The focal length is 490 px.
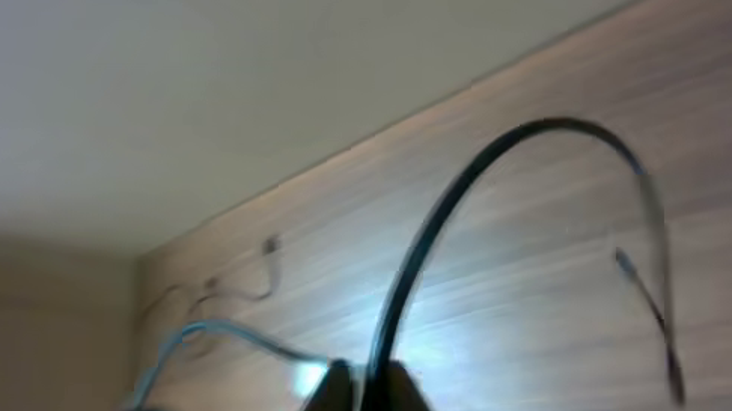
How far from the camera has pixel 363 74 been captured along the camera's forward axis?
1.858ft

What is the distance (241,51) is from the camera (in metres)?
0.504

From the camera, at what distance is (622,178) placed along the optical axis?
0.478 m

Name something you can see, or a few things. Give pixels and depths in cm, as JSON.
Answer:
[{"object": "plain beige wall", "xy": [195, 56], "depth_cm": 50.0}]

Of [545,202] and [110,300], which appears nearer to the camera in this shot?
[545,202]

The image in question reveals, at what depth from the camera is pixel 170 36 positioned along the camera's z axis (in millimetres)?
471

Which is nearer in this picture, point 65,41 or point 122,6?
point 122,6

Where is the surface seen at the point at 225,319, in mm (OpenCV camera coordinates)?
(-234, 190, 814)

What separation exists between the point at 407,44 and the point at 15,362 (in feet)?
2.738

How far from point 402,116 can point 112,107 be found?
35.6 cm

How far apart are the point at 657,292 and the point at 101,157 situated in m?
0.673

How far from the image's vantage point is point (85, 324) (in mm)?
928

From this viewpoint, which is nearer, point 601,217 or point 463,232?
point 601,217

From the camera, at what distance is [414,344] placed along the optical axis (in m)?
0.583

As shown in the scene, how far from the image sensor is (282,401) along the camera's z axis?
695mm

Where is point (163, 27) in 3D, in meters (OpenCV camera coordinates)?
(-0.190, -0.167, 0.458)

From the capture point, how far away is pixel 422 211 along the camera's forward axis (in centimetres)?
61.8

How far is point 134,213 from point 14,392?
35.7cm
